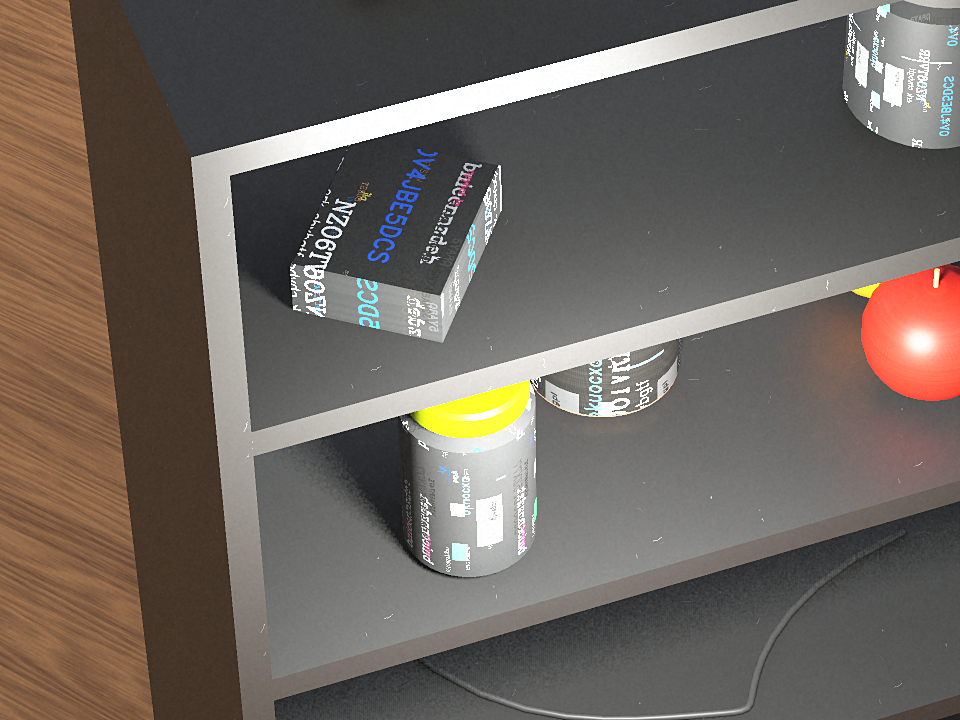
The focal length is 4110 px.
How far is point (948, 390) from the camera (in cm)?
190.3
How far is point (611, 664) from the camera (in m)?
2.032
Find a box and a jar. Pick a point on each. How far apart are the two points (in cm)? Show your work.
Box: pixel (396, 239), depth ≈ 173.9 cm
Jar: pixel (470, 481), depth ≈ 180.5 cm
Offset in the image plane ≈ 10.9 cm
Depth offset = 180.5 - 173.9 = 6.6 cm
Straight-line distance = √(offset in the image plane² + depth offset²) = √(10.9² + 6.6²) = 12.7 cm
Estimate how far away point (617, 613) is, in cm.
205.5
